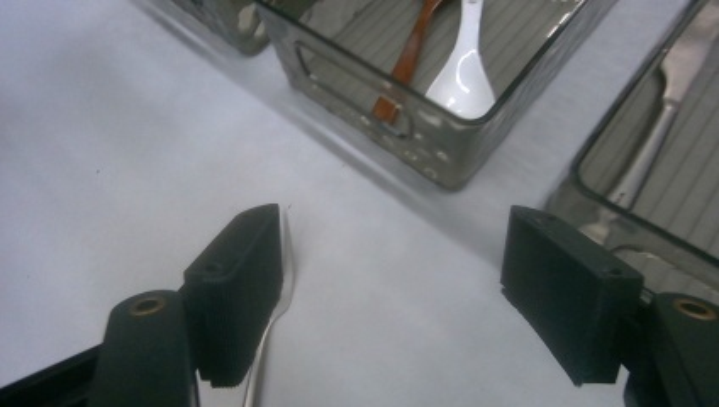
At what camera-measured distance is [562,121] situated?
235mm

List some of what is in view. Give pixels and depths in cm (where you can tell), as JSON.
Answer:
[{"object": "fork", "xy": [285, 277]}, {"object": "metal utensil", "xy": [653, 156], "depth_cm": 21.8}]

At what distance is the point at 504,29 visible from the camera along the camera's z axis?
266 mm

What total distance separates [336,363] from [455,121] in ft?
0.454

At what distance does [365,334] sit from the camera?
0.662ft

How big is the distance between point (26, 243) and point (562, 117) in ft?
1.205

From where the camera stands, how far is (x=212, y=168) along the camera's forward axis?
0.254 metres

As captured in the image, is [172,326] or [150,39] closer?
[172,326]

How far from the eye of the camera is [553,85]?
245 mm

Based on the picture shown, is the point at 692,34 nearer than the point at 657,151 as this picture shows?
No

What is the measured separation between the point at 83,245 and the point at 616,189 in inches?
13.24

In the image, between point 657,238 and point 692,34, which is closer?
point 657,238

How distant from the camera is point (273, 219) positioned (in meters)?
0.093

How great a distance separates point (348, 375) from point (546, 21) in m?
0.273

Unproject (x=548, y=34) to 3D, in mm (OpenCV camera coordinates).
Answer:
(134, -120, 260)

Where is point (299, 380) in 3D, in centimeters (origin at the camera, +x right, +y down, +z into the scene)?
(-3.2, 9.5, 19.7)

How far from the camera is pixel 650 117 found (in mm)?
228

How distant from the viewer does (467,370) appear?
18.9 cm
